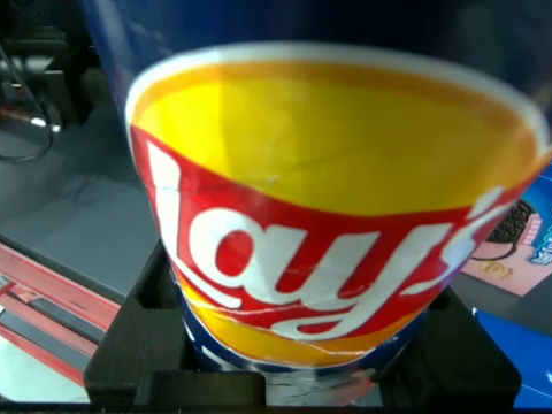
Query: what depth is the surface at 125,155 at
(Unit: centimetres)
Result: Maybe 48.6 cm.
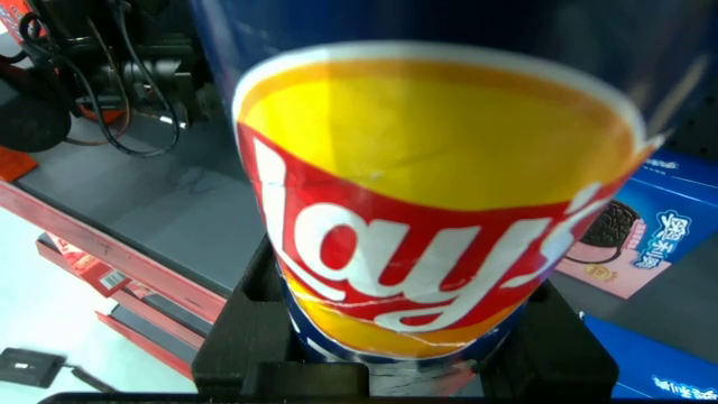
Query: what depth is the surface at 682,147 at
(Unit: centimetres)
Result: Maybe 32.0 cm.
